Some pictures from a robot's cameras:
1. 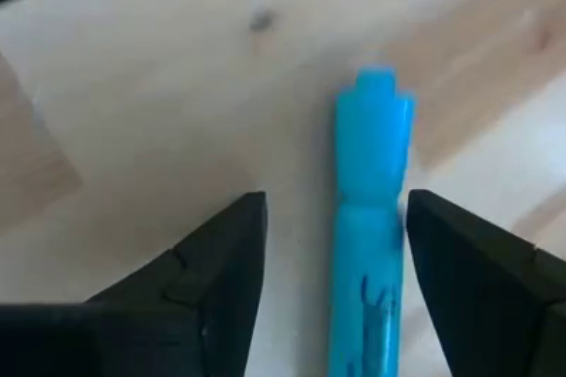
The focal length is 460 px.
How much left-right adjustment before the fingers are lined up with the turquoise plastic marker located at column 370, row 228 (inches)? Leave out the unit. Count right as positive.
0.2
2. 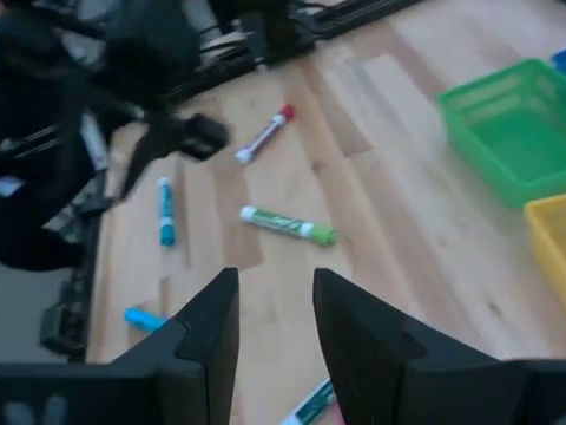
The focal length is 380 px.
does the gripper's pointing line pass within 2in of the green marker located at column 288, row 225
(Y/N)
N
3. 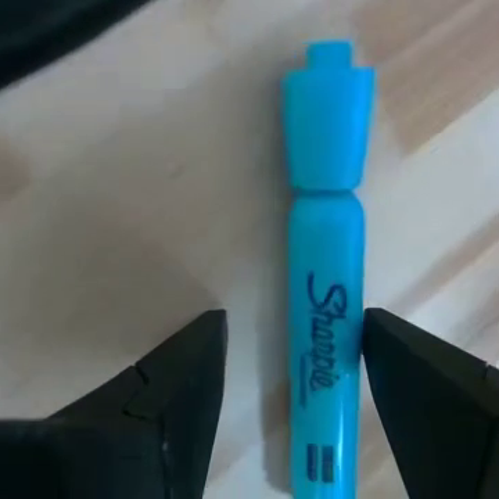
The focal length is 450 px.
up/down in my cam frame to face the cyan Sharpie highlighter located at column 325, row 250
up
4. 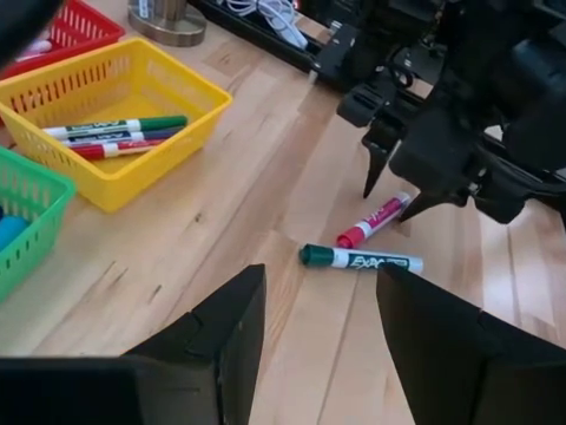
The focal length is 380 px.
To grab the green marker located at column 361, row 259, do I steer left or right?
right
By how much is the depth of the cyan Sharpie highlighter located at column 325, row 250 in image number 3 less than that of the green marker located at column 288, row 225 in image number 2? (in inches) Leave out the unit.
13.6
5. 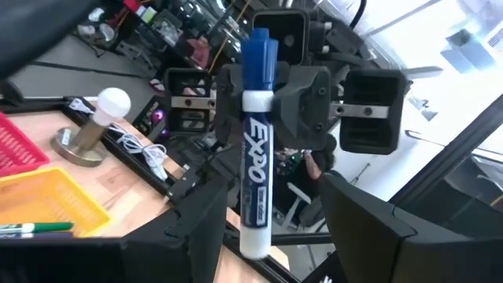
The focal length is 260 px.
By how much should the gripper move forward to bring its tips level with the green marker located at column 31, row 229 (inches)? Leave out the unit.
6.2
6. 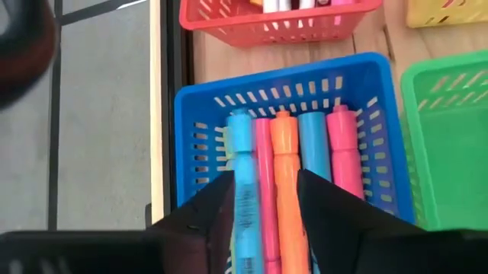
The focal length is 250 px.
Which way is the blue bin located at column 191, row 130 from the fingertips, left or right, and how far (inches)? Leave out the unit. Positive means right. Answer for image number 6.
-1.7
